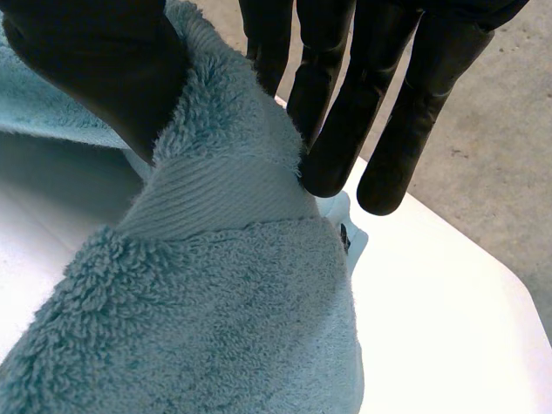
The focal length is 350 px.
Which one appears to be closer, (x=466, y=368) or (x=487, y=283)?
(x=466, y=368)

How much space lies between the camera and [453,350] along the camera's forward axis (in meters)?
0.334

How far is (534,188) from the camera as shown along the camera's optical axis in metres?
0.559

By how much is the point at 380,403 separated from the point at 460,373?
118 millimetres

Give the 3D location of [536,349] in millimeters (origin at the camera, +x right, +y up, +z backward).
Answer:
(328, -179, -432)

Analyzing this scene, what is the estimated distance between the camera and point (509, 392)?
1.088ft

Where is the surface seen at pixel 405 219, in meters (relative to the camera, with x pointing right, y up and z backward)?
(0.205, -0.019, -0.548)

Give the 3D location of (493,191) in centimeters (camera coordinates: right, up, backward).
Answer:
(37.1, 2.7, -58.5)

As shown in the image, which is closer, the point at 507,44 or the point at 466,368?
the point at 466,368

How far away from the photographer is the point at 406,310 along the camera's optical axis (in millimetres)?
352

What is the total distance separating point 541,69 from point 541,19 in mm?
67

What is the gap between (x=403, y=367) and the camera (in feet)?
0.936

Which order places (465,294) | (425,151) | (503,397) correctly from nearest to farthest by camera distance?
(503,397), (465,294), (425,151)

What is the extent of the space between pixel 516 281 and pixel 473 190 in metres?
0.168

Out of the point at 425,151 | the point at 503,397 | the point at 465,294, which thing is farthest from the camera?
the point at 425,151

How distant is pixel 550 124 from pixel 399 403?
19.87 inches

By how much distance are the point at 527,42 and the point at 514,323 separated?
1.322ft

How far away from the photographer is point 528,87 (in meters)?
0.518

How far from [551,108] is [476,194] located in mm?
165

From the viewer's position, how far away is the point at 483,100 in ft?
1.797

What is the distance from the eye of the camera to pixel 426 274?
43.6 cm

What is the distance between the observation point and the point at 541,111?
20.53 inches

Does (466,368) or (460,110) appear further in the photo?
(460,110)
